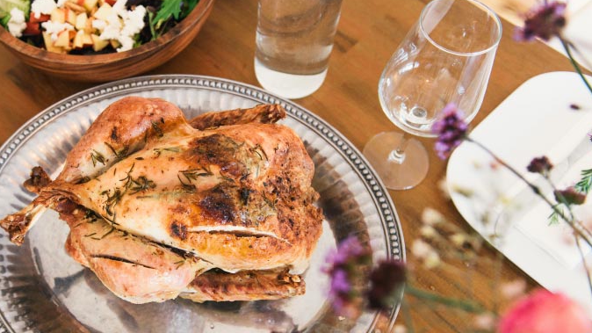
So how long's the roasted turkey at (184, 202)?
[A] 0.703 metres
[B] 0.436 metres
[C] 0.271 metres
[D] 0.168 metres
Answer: C
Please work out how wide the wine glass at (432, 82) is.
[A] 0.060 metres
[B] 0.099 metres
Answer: B
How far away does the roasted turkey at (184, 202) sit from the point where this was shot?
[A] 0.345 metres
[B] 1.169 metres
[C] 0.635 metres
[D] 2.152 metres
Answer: C
